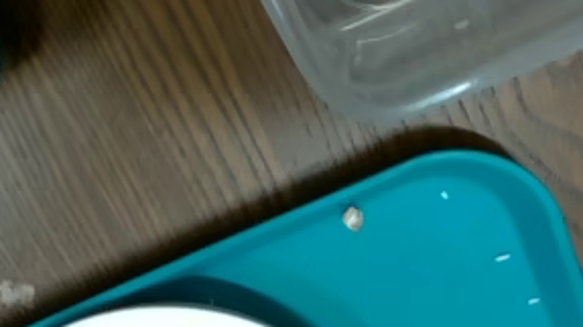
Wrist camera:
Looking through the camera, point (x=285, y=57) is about 10.0 inches away.
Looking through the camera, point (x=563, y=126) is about 10.6 inches away.
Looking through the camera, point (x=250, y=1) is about 9.8 inches away.
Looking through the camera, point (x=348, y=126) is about 10.4 inches away.
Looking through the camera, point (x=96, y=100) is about 10.0 inches away.
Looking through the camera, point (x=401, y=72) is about 9.9 inches away.
